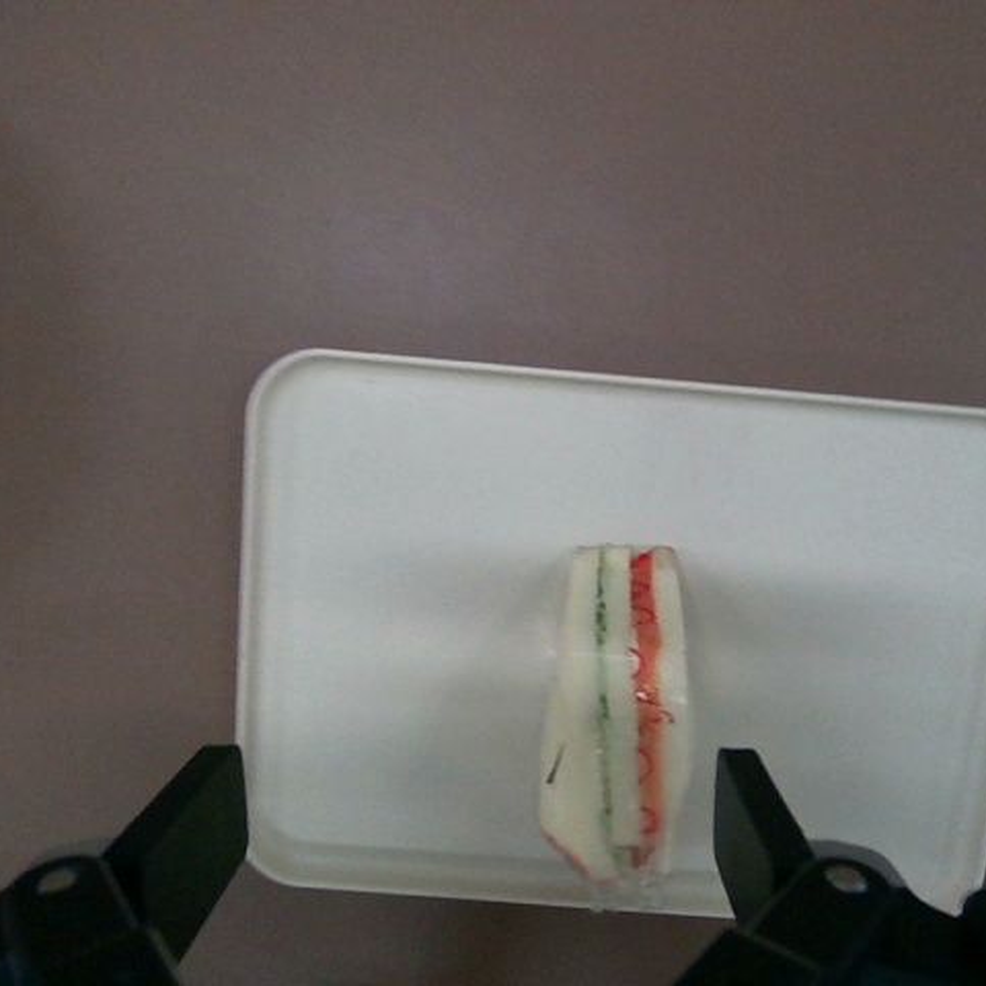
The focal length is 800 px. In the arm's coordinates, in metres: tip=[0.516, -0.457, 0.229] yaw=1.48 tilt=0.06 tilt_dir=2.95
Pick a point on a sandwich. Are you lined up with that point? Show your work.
Sandwich: pixel (625, 717)
Going straight down, the gripper lands at: (515, 562)
Gap right in the picture ≈ 0.049 m
Gap up in the picture ≈ -0.064 m
Picture right, in the arm's axes = (cos(yaw), sin(yaw)) = (cos(1.48), sin(1.48)) = (0.091, 0.996)
Picture up, in the arm's axes = (-sin(yaw), cos(yaw)) = (-0.996, 0.091)
Move = gap right · picture right + gap up · picture up = 0.049 · (0.091, 0.996) + (-0.064) · (-0.996, 0.091) = (0.068, 0.043) m
Target = tip + move = (0.516, -0.457) + (0.068, 0.043) = (0.584, -0.414) m
Distance to move = √(0.068² + 0.043²) = 0.080 m
Lined up (within 0.02 m)? 0.080 ≥ 0.02, so no
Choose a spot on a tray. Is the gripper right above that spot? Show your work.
Tray: pixel (397, 557)
Going straight down, the gripper lands at: (515, 562)
Gap right in the picture ≈ -0.056 m
Gap up in the picture ≈ 0.003 m
Picture right, in the arm's axes = (cos(yaw), sin(yaw)) = (cos(1.48), sin(1.48)) = (0.091, 0.996)
Picture up, in the arm's axes = (-sin(yaw), cos(yaw)) = (-0.996, 0.091)
Move = gap right · picture right + gap up · picture up = -0.056 · (0.091, 0.996) + 0.003 · (-0.996, 0.091) = (-0.008, -0.056) m
Target = tip + move = (0.516, -0.457) + (-0.008, -0.056) = (0.508, -0.513) m
Distance to move = √((-0.008)² + (-0.056)²) = 0.057 m
Lined up (within 0.02 m)? 0.057 ≥ 0.02, so no
